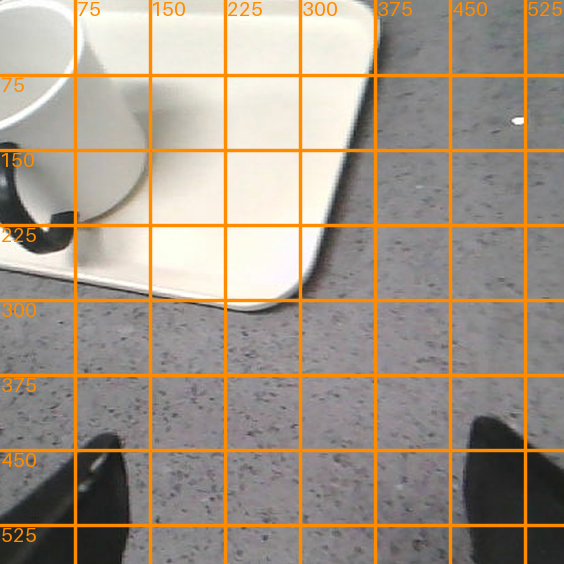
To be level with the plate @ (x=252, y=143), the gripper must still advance 30.5 cm.
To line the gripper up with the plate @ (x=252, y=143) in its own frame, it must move 1.2 cm up.
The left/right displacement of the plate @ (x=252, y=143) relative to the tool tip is 2.7 cm to the left.
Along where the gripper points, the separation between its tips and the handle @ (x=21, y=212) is 22.0 cm.
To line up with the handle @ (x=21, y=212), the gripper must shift left.
